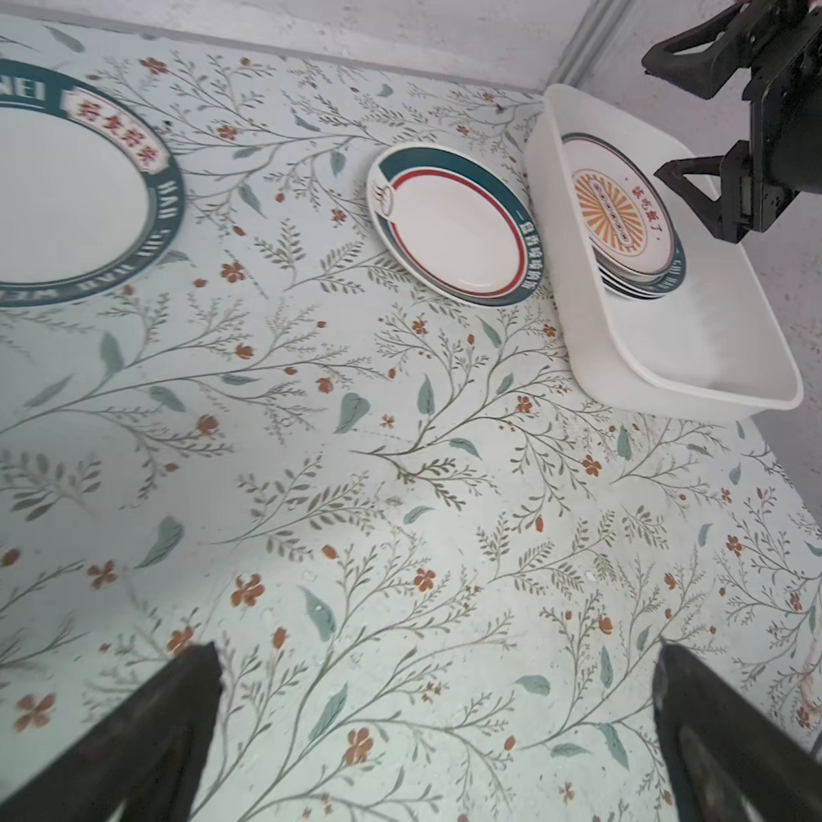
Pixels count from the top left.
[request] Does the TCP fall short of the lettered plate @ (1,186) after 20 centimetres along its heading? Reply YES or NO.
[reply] YES
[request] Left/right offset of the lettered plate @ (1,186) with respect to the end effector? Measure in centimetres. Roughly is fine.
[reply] Measured sideways from the fingers, the position of the lettered plate @ (1,186) is 27 centimetres left.
